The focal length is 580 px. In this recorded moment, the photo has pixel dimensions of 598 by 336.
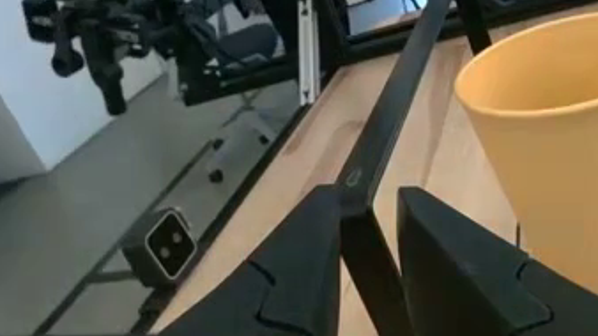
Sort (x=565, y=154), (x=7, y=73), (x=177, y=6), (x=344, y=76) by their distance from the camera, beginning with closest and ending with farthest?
(x=565, y=154), (x=344, y=76), (x=177, y=6), (x=7, y=73)

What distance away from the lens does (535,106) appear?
0.756ft

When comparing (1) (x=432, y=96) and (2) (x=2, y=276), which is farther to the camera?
(2) (x=2, y=276)

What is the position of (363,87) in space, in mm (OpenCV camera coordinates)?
(80, -100, 703)

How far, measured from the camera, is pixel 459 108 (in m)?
0.55

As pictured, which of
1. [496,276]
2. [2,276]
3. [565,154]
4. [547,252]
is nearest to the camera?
[496,276]

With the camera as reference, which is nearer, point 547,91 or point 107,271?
point 547,91

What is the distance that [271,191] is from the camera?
56.0 cm

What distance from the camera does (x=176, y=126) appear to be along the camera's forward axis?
3738 mm

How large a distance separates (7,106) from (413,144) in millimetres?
3782

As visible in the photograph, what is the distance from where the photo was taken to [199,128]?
138.37 inches

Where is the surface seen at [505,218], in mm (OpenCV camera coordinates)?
(138, 33, 383)

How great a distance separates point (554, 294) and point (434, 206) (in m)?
0.03

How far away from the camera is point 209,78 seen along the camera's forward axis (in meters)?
0.91

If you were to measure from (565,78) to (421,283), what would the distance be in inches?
6.64

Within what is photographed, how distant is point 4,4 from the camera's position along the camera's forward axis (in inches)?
148.40

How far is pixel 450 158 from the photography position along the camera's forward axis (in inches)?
18.85

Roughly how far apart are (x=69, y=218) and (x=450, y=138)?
2887 mm

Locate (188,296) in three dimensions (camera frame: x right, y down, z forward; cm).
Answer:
(-8.4, 9.8, 46.1)

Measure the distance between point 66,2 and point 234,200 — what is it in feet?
1.57

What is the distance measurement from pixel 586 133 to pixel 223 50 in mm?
795

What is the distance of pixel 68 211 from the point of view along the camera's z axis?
318.6 centimetres

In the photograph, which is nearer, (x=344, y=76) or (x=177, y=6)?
(x=344, y=76)
